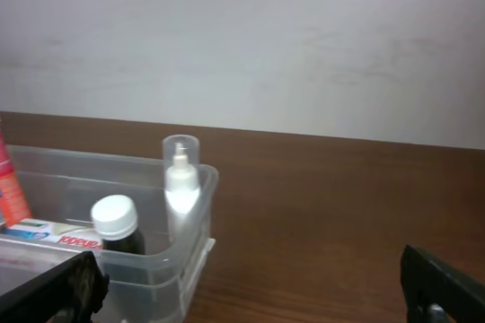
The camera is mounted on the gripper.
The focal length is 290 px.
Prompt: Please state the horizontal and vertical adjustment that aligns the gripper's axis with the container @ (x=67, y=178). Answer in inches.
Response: To line the gripper up with the container @ (x=67, y=178) in its own frame, it should move 7.9 in to the left and 3.5 in down.

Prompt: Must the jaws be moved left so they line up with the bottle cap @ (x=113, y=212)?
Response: Yes.

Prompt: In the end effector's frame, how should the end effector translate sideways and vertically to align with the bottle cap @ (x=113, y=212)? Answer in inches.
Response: Shift 3.6 in to the left and 2.0 in down.

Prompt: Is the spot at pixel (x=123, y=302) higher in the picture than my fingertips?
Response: No.

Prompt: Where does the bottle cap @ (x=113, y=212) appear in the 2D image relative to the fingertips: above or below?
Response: In the 2D image, the bottle cap @ (x=113, y=212) is above the fingertips.

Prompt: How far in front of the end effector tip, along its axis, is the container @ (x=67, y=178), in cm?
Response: Something like 22.7 cm.

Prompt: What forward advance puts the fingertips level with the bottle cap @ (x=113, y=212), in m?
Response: Looks like 0.105 m.

